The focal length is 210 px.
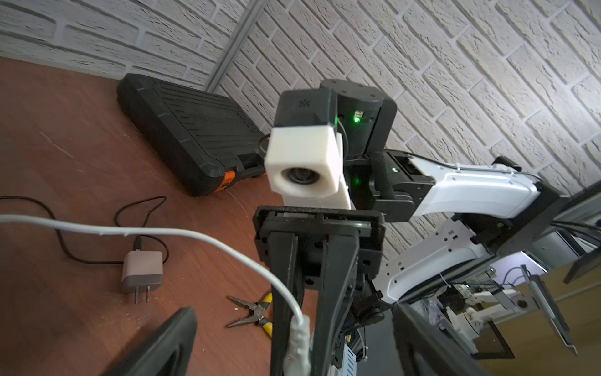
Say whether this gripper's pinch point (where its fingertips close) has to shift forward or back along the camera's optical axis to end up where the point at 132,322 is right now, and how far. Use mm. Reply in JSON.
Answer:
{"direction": "forward", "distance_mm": 152}

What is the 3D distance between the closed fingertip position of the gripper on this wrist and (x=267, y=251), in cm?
6.5

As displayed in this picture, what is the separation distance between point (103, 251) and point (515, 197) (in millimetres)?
554

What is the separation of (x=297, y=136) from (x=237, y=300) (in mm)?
329

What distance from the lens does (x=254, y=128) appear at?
66.6cm

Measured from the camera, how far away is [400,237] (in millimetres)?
697

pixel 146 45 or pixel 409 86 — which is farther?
pixel 409 86

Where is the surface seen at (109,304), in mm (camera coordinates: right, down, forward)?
(-216, 121, 243)

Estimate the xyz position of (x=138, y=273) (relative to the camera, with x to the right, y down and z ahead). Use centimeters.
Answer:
(-19.3, 9.2, 25.7)

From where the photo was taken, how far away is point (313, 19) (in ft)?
2.06

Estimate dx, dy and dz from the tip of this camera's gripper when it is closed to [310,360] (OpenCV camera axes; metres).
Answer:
(0.007, 0.028, 0.009)

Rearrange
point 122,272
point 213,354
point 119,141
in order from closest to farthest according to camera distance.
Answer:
point 122,272 < point 213,354 < point 119,141

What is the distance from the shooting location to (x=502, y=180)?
0.934 ft

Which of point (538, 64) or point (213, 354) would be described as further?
point (538, 64)

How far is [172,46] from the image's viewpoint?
0.57m

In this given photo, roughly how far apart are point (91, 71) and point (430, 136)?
86.9cm

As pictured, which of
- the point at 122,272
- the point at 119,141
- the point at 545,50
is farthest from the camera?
the point at 545,50

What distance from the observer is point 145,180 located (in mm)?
370

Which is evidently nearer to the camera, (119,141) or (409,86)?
(119,141)

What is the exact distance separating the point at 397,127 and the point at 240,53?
1.844ft

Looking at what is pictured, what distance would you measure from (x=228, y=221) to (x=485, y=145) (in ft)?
2.30

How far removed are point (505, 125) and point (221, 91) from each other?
34.30 inches

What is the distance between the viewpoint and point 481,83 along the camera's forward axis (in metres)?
0.55

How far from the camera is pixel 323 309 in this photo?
11.4cm

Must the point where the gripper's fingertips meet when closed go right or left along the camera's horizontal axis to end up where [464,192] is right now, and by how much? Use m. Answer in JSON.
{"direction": "right", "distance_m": 0.222}

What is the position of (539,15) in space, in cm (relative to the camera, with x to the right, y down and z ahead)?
(56.6, -38.6, 48.9)

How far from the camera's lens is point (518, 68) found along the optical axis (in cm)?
52.1
